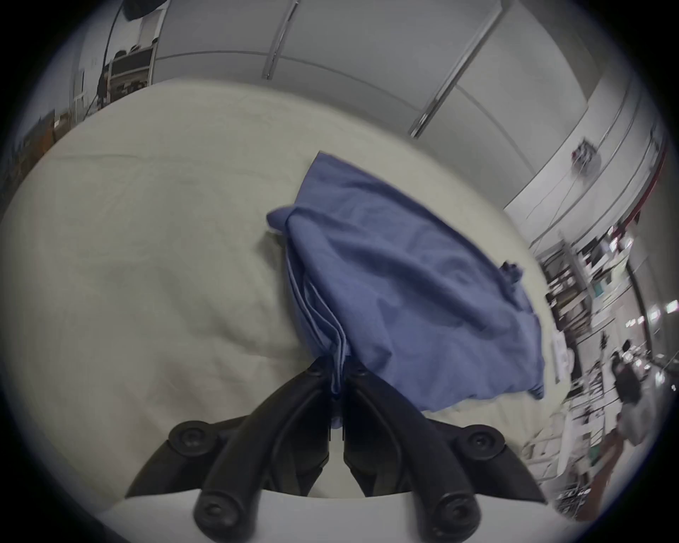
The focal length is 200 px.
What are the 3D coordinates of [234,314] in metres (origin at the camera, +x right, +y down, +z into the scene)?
(-0.072, 0.029, 0.123)

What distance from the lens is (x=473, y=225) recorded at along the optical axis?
412 millimetres

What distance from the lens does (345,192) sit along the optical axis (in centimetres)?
22.4

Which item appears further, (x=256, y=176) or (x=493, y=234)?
(x=493, y=234)

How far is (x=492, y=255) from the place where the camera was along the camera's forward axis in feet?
1.254

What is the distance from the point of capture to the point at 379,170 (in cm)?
32.6

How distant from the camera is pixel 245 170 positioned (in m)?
0.195

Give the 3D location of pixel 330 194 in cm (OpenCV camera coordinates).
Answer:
(-1.0, -8.7, 21.2)

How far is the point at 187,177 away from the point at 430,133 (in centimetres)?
143.7

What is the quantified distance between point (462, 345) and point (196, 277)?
0.833 feet

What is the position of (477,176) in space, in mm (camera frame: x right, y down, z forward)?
(1107, -770, 1257)

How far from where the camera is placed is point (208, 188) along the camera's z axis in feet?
0.534

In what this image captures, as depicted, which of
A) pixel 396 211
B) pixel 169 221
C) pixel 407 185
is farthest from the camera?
pixel 407 185

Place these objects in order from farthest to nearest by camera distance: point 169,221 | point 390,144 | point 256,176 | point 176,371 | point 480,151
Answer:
point 480,151 → point 390,144 → point 256,176 → point 169,221 → point 176,371

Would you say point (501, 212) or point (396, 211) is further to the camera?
point (501, 212)

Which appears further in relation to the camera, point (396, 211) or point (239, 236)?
point (396, 211)

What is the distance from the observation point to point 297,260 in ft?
0.480

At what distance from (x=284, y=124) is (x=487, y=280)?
451mm

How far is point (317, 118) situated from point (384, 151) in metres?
0.173

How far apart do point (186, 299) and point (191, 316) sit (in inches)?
0.51

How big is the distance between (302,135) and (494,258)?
48.6 cm

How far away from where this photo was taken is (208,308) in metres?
0.118

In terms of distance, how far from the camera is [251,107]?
0.974 feet
